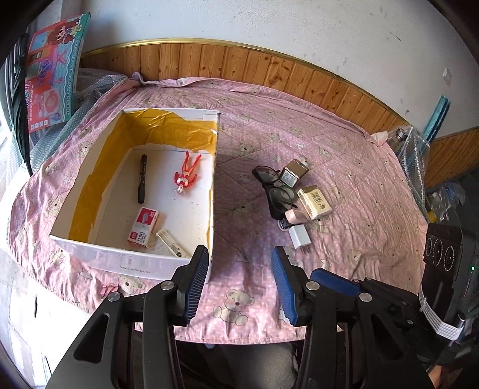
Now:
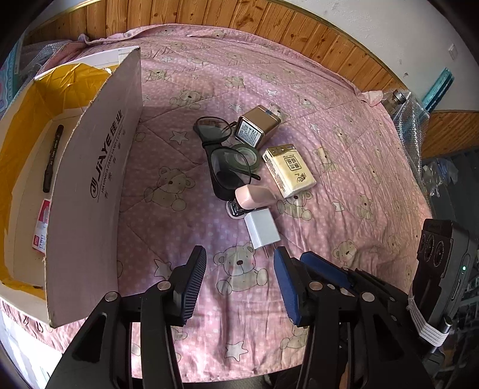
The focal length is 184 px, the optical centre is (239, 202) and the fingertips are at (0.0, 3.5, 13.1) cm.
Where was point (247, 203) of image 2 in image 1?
[293, 220]
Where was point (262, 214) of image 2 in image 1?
[300, 228]
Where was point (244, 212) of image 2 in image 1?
[289, 227]
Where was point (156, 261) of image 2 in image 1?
[238, 253]
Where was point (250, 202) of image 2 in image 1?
[294, 219]
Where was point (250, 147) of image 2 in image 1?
[289, 187]
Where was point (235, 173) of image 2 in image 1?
[281, 203]
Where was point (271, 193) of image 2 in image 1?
[305, 215]
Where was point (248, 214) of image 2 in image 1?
[291, 227]
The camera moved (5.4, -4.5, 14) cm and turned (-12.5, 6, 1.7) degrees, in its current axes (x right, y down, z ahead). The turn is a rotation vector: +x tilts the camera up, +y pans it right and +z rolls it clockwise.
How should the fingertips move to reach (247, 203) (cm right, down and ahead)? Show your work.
Match in image 1: (293, 220)
Lens distortion: small
Corrected for the turn = (293, 220) rotated by (12.5, -6, -1.7) degrees = (273, 178)
Shift in x = 273 - 247 = 26 px
Pixels from centre = 273 - 239 = 34 px
Depth = (focal length * move right - pixels from centre * move ahead) / shift = (184 * 5.4 - 34 * 14) / 26 = (993.6 - 476) / 26 = 517.6 / 26 = 19.9 cm
Right of the camera = (x - centre x) * depth / focal length = (247 - 239) * 19.9 / 184 = 0.9 cm
Down from the camera = (y - centre y) * depth / focal length = (203 - 202) * 19.9 / 184 = 0.1 cm
From the fingertips = (right, down, depth) - fingertips = (0.9, 0.1, 19.9) - (0.0, 3.5, 13.1) = (0.9, -3.4, 6.8) cm
Between the fingers? no
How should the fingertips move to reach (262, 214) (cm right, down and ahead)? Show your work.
Match in image 1: (300, 228)
Lens distortion: small
Corrected for the turn = (300, 228) rotated by (12.5, -6, -1.7) degrees = (279, 186)
Shift in y = 186 - 214 = -28 px
Pixels from centre = 186 - 202 = -16 px
Depth = (focal length * move down - pixels from centre * move ahead) / shift = (184 * (-4.5) - (-16) * 14) / (-28) = (-828 - (-224)) / (-28) = -604 / (-28) = 21.6 cm
Right of the camera = (x - centre x) * depth / focal length = (262 - 239) * 21.6 / 184 = 2.7 cm
Down from the camera = (y - centre y) * depth / focal length = (214 - 202) * 21.6 / 184 = 1.4 cm
From the fingertips = (right, down, depth) - fingertips = (2.7, 1.4, 21.6) - (0.0, 3.5, 13.1) = (2.7, -2.1, 8.5) cm
Between the fingers? no
